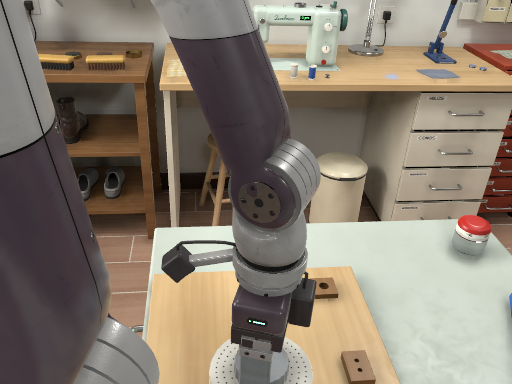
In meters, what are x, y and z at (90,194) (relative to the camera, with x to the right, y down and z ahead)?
(-0.810, 0.012, 2.389)

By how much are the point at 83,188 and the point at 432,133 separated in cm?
166.1

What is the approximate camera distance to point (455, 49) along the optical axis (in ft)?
8.119

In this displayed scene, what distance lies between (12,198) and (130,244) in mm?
2275

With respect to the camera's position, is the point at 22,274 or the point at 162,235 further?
the point at 162,235

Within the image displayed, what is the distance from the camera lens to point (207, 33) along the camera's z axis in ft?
1.125

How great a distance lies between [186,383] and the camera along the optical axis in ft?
2.144

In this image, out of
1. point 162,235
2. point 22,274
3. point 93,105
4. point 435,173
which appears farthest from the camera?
point 93,105

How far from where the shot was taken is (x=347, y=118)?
2675 mm

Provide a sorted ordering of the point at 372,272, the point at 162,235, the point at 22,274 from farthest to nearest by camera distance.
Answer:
the point at 162,235 → the point at 372,272 → the point at 22,274

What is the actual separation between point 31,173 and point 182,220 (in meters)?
2.408

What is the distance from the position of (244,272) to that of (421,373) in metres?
0.416

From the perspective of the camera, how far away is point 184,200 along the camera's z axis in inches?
105.36

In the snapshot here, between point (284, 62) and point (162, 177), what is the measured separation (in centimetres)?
99.3

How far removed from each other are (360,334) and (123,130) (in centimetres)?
184.6

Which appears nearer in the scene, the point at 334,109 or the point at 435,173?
the point at 435,173

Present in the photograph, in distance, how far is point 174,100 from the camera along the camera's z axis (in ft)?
7.500

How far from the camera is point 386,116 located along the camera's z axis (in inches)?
94.22

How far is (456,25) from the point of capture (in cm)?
247.3

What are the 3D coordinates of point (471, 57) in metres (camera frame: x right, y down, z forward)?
(1.039, -0.649, 2.356)

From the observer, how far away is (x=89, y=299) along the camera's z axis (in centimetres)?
15.7

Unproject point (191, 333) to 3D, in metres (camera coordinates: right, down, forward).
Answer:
(-0.096, 0.211, 0.728)

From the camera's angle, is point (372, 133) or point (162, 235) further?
point (372, 133)
